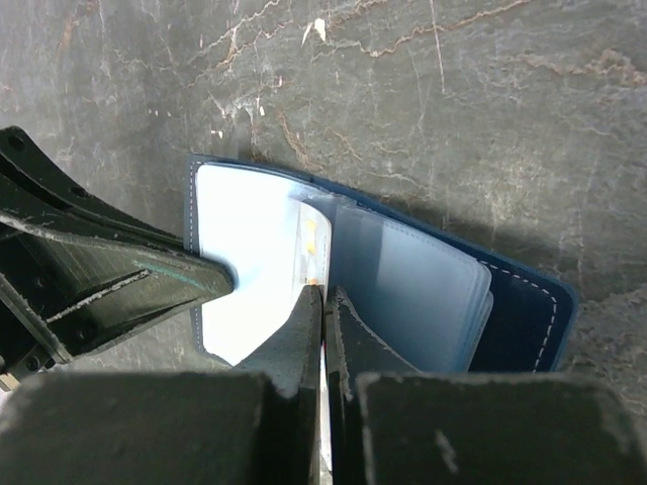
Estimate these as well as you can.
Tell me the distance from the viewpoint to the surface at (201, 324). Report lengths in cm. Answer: 21.9 centimeters.
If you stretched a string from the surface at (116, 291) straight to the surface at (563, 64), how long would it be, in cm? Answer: 18.4 centimeters.
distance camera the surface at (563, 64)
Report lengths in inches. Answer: 4.1 inches.
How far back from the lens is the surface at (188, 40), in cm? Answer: 20.8 centimeters.
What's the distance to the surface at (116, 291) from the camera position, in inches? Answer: 7.6 inches.
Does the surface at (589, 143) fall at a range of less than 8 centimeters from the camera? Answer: No.
